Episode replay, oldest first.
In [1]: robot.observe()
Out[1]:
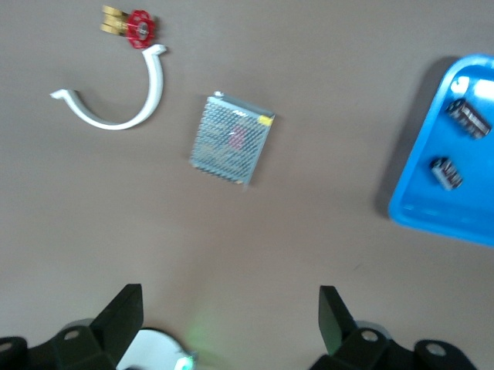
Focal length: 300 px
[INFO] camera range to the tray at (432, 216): 0.500 meters
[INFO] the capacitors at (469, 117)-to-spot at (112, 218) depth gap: 0.150 meters
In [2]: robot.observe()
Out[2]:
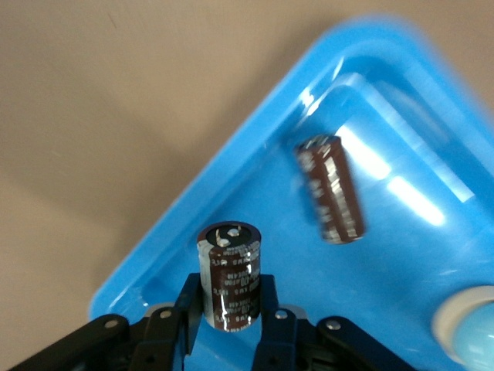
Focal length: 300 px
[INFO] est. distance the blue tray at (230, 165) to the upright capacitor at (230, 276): 0.059 meters
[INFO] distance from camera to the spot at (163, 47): 0.174 meters
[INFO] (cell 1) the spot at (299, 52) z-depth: 0.441 meters
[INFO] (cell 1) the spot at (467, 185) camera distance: 0.485 meters
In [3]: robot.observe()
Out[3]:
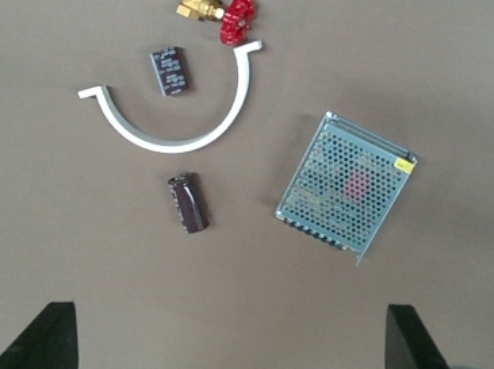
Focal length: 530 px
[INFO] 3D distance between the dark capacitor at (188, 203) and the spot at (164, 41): 0.176 meters
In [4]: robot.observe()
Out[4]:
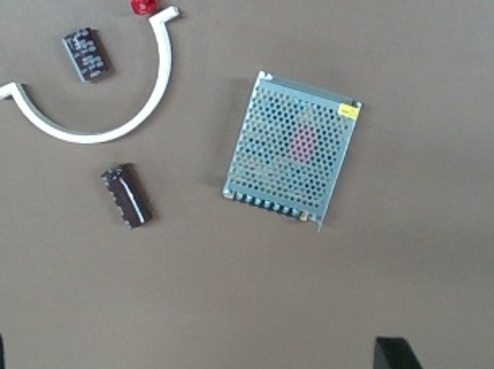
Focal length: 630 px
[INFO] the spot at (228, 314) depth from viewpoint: 0.667 meters
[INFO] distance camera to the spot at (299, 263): 0.655 meters
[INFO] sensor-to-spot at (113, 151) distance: 0.631 meters
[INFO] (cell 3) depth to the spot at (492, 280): 0.590 meters
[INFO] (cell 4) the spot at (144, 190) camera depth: 0.640 meters
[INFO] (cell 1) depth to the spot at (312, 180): 0.508 meters
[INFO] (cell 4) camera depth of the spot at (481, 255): 0.651 meters
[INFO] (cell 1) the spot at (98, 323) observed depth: 0.115 meters
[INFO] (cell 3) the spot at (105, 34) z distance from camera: 0.551 meters
